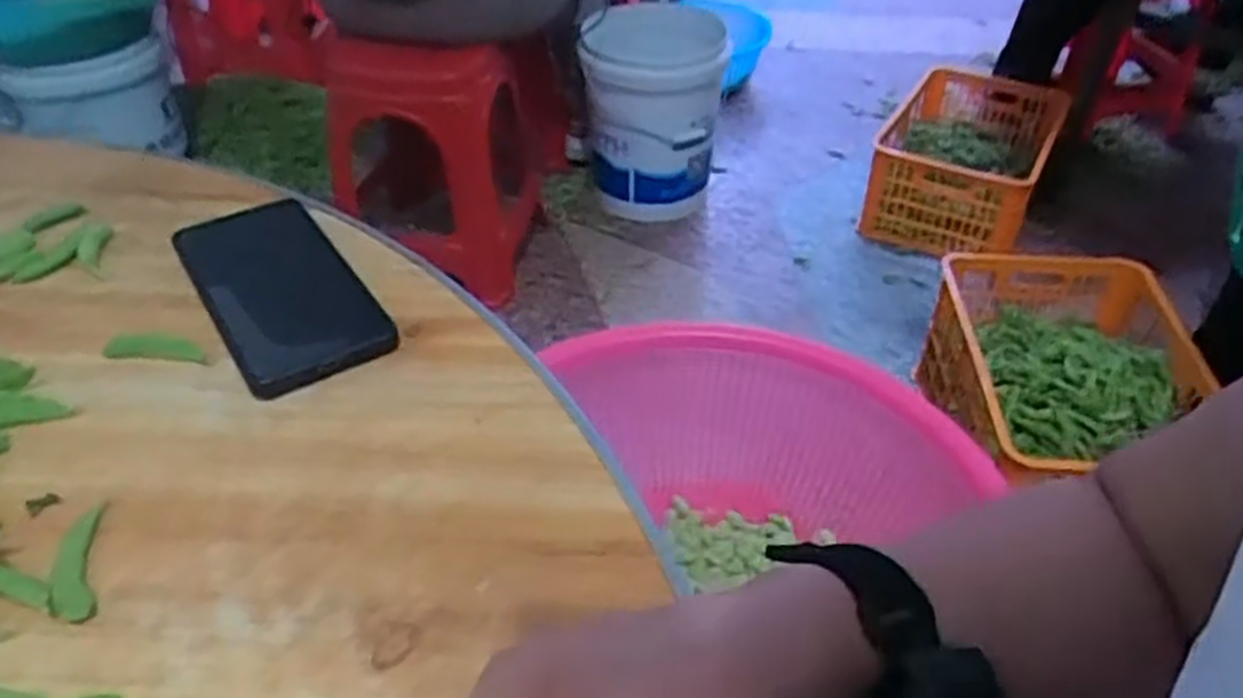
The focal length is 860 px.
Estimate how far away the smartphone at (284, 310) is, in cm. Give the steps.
Edges: (242, 210), (331, 375)
True size parallel to the image plane ≈ 10.2 cm
Size in pixels = sqrt((331 - 242)^2 + (375 - 210)^2) = 187 px
Distance from the camera = focal length * true size / size in pixels = 860 * 10.2 / 187 = 46.9 cm
